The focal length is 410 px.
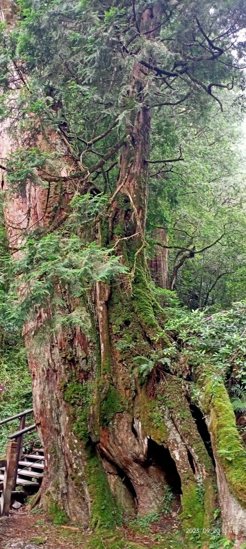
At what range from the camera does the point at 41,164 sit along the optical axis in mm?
5734

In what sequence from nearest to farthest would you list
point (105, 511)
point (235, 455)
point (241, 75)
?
point (235, 455) → point (105, 511) → point (241, 75)

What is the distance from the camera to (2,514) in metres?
6.42

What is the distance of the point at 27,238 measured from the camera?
6.09 m

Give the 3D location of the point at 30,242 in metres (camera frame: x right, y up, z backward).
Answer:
(-1.10, 0.38, -4.88)

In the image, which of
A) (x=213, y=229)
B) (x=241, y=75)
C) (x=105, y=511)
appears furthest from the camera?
(x=213, y=229)

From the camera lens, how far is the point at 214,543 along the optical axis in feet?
13.9

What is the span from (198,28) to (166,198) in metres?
3.76

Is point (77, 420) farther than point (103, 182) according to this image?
No

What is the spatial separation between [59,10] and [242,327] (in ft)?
17.7

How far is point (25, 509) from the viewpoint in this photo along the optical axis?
21.8 feet

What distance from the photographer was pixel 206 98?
838 cm

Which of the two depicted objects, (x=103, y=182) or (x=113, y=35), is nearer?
(x=113, y=35)

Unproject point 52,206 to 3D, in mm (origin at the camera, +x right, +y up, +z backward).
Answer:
(-1201, 1165, -7039)

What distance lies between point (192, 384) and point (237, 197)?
10141 mm

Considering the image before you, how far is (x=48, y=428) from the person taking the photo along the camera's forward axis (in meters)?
6.02

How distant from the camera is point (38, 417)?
6.17 meters

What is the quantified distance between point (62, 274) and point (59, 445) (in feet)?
8.84

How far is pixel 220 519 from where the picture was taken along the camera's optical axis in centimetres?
442

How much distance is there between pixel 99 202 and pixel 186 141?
8.50 meters

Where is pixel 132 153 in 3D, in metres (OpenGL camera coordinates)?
(0.17, 2.13, -7.23)

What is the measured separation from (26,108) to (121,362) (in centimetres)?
407

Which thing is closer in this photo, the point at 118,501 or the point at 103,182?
the point at 118,501
